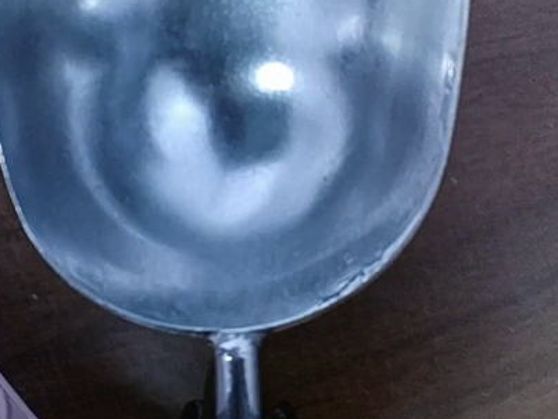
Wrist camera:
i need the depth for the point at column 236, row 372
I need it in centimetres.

Approximately 8.2cm

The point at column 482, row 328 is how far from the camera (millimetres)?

Approximately 95mm

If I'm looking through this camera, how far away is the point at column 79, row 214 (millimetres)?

Approximately 88mm

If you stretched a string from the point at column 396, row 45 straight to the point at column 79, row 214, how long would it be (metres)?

Approximately 0.071m

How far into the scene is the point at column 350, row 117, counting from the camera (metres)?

Approximately 0.088m

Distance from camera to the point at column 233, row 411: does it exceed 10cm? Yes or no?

No

